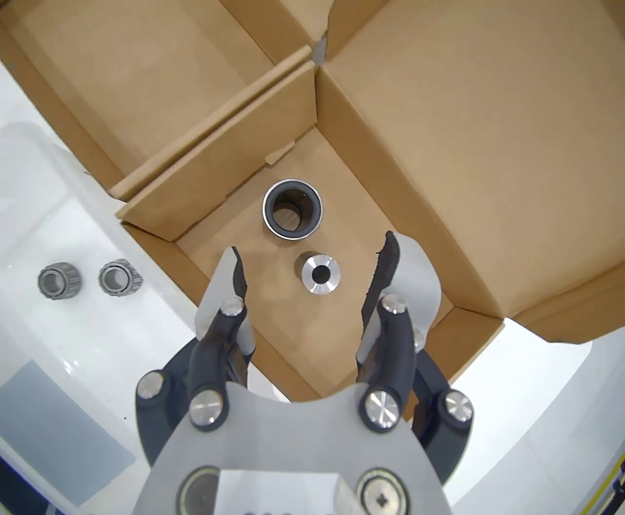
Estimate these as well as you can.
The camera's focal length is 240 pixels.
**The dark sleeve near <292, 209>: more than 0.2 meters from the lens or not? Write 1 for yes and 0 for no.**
1

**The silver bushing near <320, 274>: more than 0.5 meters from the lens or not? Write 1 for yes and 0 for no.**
0

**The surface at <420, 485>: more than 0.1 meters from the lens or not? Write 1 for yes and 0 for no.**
0

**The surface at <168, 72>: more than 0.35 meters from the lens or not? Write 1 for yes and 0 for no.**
0

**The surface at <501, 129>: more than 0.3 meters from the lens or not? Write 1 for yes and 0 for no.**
0

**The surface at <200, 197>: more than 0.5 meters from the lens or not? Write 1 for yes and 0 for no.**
0

